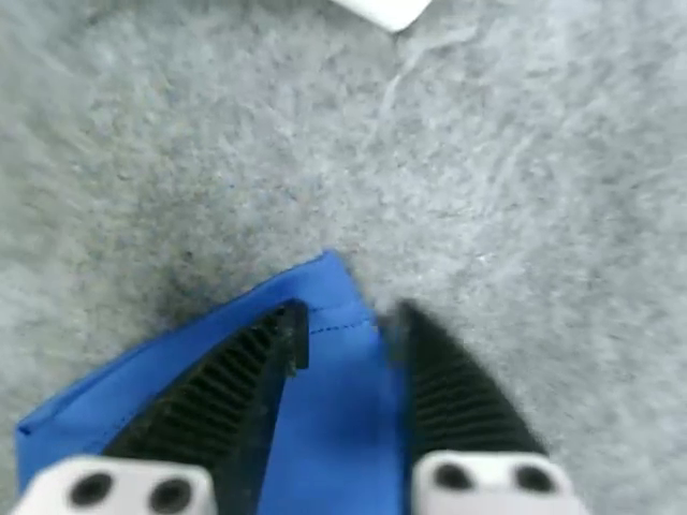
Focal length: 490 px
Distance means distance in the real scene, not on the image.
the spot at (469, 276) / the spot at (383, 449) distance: 56 millimeters
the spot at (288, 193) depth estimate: 114 millimeters
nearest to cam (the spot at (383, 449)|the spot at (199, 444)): the spot at (199, 444)
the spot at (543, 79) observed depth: 102 millimeters
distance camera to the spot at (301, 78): 104 millimeters
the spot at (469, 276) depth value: 120 millimeters
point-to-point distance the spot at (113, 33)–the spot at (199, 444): 84 millimeters
